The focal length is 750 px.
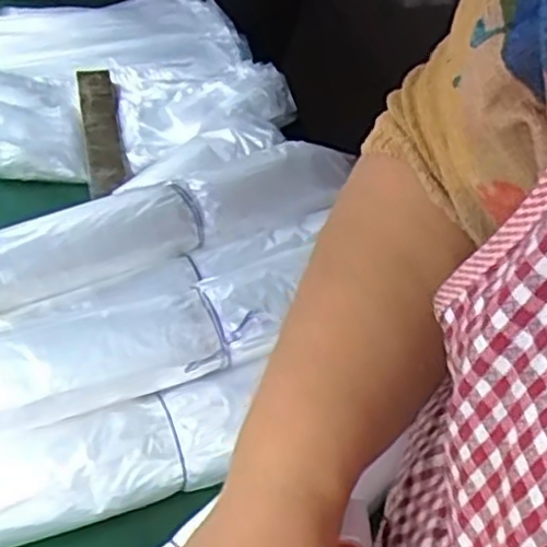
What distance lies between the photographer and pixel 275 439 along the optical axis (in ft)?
0.985

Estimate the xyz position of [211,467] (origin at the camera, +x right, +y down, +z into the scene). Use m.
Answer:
(-0.044, 0.137, 0.523)

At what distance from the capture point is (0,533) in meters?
0.467

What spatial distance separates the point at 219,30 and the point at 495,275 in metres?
0.789

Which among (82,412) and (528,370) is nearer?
(528,370)

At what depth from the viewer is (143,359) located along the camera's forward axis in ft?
1.661

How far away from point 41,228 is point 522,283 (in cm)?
41.0

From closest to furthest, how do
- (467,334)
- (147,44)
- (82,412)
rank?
(467,334)
(82,412)
(147,44)

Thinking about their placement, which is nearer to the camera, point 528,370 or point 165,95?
point 528,370

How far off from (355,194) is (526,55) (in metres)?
0.144

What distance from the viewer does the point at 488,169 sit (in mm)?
294

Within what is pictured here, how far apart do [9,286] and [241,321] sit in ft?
0.554

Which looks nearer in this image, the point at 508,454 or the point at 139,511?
the point at 508,454

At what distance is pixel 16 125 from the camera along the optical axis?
0.761 metres

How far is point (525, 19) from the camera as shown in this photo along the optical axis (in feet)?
0.800

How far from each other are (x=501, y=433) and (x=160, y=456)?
31.3cm

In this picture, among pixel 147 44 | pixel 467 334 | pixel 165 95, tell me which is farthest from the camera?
pixel 147 44

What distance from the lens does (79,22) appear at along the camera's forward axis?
0.971 metres

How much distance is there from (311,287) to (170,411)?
215 millimetres

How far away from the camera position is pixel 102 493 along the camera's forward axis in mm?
491

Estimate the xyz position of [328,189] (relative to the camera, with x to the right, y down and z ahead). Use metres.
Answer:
(0.051, -0.078, 0.702)

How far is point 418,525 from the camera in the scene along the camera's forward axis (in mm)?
329

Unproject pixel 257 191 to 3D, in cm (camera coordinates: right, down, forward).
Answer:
(-1.4, -7.2, 65.9)
